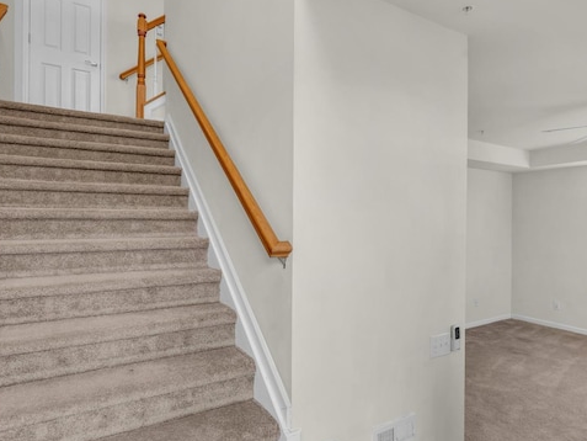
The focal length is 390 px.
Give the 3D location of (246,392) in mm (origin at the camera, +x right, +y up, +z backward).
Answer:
(-217, -804, -1823)

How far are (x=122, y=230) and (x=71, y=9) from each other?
3422 mm

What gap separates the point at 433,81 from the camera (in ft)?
6.67

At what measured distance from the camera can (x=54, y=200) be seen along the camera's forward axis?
7.76ft

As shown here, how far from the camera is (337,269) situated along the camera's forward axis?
171 centimetres

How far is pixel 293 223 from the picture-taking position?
1.59m

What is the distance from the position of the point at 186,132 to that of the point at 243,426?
213cm

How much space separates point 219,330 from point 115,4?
442cm

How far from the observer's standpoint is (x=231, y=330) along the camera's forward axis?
2036 millimetres

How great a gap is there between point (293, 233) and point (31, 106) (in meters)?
2.54

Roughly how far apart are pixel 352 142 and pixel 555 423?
300cm

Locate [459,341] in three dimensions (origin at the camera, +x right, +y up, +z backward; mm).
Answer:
(932, -679, -2161)

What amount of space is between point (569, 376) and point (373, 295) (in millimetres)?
3515

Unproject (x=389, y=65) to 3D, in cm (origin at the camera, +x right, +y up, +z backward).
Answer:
(46, 73, -186)

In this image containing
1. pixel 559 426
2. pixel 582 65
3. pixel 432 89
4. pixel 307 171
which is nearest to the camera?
pixel 307 171

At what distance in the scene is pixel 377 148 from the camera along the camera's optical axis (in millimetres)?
1835

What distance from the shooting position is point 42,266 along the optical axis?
202 cm

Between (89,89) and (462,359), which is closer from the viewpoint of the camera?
(462,359)

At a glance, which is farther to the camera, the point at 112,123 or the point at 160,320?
the point at 112,123

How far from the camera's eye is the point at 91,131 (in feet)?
9.72

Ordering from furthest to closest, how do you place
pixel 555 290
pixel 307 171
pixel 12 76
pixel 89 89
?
pixel 555 290
pixel 89 89
pixel 12 76
pixel 307 171

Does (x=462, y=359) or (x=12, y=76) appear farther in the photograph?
(x=12, y=76)

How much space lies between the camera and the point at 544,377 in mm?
3935
